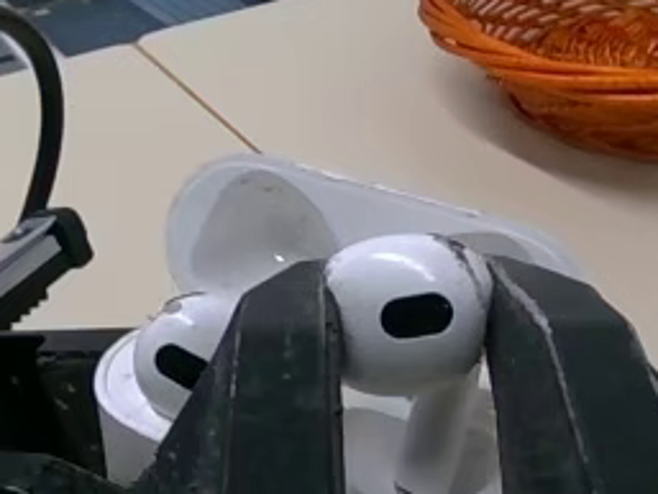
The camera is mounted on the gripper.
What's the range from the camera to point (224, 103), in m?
I'd say 0.619 m.
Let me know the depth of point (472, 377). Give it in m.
Approximately 0.101 m.
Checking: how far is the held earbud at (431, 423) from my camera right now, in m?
I'd say 0.107 m.
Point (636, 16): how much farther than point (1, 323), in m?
Roughly 0.443 m.
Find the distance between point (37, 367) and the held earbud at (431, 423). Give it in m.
~0.084 m
